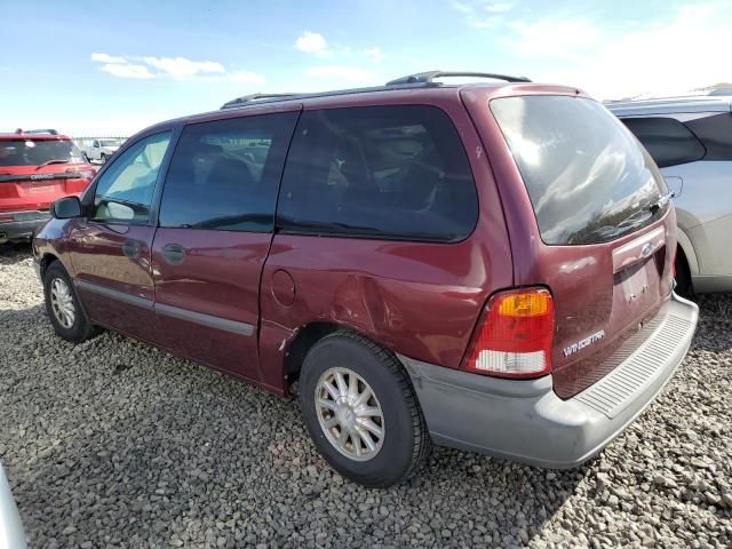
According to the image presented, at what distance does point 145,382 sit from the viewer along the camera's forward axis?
3645 mm

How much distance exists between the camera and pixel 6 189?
7301 mm

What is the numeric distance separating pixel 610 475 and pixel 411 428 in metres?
1.04

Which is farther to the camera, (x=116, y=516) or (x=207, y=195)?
(x=207, y=195)

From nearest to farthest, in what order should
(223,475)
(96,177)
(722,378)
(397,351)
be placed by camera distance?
(397,351) → (223,475) → (722,378) → (96,177)

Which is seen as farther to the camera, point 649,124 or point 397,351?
point 649,124

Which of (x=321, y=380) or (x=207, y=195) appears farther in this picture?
(x=207, y=195)

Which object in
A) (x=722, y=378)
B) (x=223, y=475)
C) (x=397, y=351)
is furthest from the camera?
(x=722, y=378)

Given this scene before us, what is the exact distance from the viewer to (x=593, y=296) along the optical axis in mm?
2057

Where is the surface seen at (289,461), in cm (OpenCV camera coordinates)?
(-39, 96, 270)

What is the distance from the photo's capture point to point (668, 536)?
212cm

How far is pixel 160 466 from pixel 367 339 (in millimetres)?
1359

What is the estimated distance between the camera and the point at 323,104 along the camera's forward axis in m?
2.51

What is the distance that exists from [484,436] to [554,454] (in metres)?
0.26

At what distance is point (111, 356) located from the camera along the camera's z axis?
13.5 ft

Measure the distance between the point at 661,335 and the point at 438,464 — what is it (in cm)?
126

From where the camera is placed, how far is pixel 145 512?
240 centimetres

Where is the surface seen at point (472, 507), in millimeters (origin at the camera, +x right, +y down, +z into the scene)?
(475, 1034, 2334)

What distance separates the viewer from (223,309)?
9.34 feet

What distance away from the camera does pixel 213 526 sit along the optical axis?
90.5 inches

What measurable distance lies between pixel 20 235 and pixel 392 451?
725cm

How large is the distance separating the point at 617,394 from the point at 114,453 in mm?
2526

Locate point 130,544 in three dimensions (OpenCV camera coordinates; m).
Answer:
(-1.00, 1.15, 2.23)
